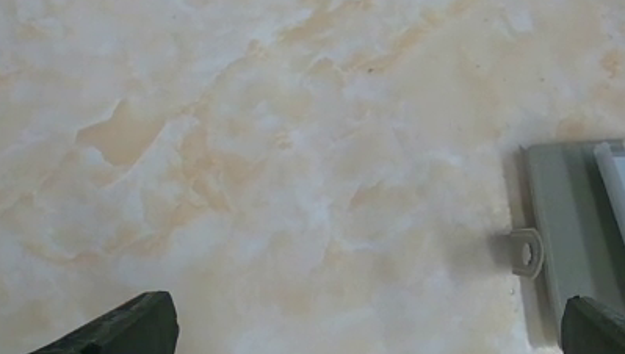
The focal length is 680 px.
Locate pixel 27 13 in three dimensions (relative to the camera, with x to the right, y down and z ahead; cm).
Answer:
(-14.0, -8.0, 35.1)

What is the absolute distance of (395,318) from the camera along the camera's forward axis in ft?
1.093

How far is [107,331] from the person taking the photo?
119 millimetres

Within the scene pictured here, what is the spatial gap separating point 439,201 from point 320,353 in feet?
0.320

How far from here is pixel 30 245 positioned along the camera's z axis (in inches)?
13.00

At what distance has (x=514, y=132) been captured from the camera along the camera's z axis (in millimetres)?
354

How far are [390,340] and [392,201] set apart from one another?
0.070 m

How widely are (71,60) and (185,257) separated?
113mm

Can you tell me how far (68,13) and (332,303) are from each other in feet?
0.640

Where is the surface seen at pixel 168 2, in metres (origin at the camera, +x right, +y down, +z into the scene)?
(-0.072, -0.088, 0.356)

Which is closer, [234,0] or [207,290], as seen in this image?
[207,290]

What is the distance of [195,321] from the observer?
12.90 inches

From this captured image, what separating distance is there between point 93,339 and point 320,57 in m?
0.261

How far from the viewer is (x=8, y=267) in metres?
0.328

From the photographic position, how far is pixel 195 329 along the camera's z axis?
1.072 feet

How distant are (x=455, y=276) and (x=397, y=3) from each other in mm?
146

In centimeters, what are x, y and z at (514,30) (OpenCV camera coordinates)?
(10.9, -7.9, 36.4)

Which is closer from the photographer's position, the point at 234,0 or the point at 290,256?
the point at 290,256

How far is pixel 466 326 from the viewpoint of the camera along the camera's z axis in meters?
0.334

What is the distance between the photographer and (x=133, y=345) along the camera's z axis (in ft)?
0.411
